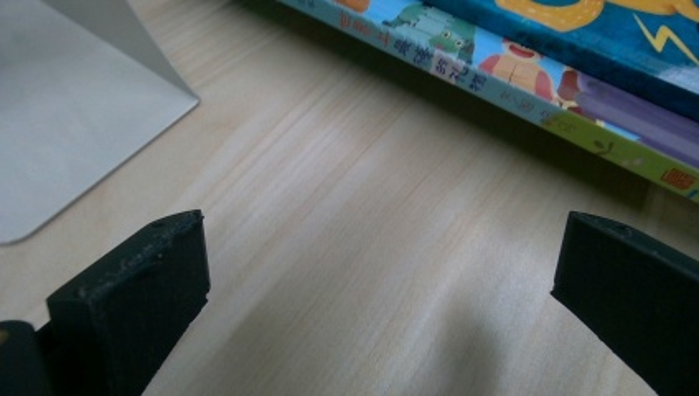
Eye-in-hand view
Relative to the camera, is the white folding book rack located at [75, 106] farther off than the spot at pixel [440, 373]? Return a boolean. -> true
